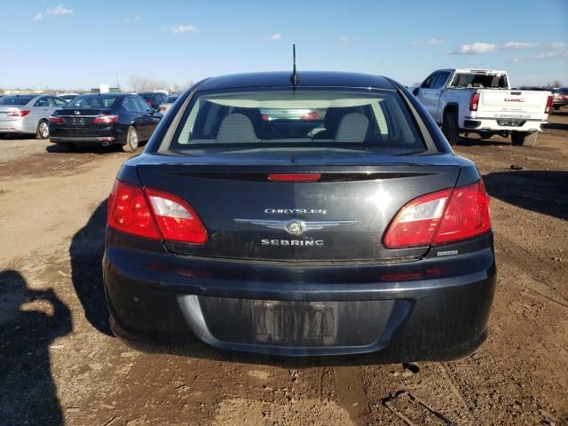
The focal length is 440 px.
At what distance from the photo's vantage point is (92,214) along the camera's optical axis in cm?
558

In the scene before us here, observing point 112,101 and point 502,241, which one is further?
point 112,101

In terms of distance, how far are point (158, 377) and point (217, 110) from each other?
5.38 feet

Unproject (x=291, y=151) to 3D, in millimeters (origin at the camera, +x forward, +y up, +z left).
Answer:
(2180, 304, -37)

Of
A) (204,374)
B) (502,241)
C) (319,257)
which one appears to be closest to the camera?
(319,257)

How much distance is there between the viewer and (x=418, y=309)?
70.9 inches

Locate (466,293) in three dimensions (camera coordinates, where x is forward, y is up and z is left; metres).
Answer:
(1.84, -0.33, -0.76)

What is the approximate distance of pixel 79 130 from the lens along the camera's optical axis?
10.5 metres

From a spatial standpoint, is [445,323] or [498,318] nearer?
[445,323]

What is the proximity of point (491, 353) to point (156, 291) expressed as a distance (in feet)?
6.53

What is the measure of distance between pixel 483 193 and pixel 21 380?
252 cm

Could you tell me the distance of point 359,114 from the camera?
2.64 m

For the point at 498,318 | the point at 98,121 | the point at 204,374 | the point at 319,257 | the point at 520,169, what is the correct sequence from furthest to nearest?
the point at 98,121
the point at 520,169
the point at 498,318
the point at 204,374
the point at 319,257

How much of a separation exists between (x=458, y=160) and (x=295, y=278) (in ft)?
3.05

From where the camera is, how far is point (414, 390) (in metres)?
2.30

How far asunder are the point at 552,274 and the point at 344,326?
111 inches

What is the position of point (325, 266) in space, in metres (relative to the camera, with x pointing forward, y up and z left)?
(1.83, -0.22, -0.17)

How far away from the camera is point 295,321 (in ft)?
5.93

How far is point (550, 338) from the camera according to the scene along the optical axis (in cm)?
278

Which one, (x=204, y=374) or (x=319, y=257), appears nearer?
(x=319, y=257)

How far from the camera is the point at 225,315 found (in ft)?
6.01

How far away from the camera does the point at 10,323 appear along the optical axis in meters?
2.96

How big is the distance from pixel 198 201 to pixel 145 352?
77cm
